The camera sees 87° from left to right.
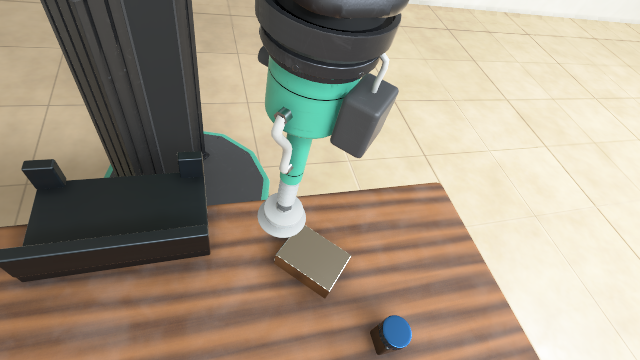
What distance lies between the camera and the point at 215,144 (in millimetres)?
1291

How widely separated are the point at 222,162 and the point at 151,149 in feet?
1.01

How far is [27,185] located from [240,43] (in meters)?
1.37

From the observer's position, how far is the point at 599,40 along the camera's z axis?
3.45m

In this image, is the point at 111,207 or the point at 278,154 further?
the point at 278,154

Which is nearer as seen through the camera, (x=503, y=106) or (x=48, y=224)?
(x=48, y=224)

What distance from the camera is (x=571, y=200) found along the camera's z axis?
1.89 meters

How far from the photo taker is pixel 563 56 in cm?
303.2

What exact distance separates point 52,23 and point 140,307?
1.985ft

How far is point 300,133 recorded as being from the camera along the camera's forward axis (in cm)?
19.6

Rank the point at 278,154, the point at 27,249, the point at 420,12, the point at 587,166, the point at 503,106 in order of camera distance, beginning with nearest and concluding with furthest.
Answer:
the point at 27,249 < the point at 278,154 < the point at 587,166 < the point at 503,106 < the point at 420,12

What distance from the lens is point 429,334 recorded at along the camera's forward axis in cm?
47.6

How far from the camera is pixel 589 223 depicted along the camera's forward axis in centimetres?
180.5

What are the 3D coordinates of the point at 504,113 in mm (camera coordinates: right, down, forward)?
(1238, -446, 2280)

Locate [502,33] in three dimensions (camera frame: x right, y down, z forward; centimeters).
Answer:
(164.7, -132.2, 306.6)

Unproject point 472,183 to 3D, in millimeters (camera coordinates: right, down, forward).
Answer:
(812, 19, 1809)

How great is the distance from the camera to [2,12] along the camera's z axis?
1874 mm

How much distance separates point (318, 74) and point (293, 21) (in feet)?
0.09

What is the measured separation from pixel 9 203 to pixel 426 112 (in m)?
2.06

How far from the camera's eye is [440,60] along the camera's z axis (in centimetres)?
253.9

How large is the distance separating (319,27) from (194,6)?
8.462ft

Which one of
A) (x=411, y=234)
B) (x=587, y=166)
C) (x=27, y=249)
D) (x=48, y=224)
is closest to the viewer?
(x=27, y=249)
